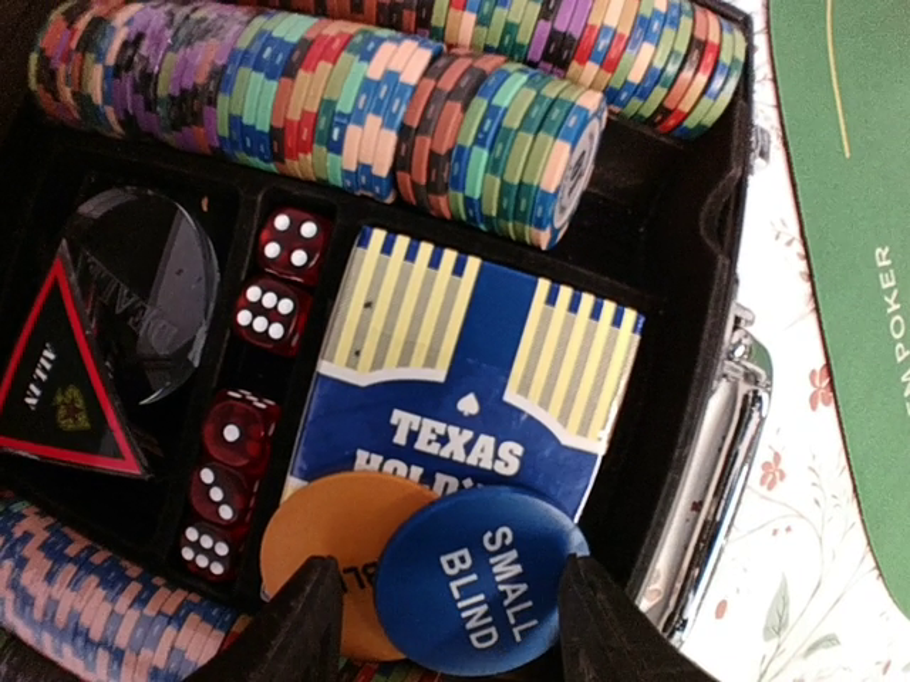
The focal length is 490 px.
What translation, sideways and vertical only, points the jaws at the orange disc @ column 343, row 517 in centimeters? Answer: 2.3 left, 1.2 up
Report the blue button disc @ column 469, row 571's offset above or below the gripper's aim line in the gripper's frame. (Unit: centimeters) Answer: 0.4 up
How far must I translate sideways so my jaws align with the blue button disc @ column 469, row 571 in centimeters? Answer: 0.4 right
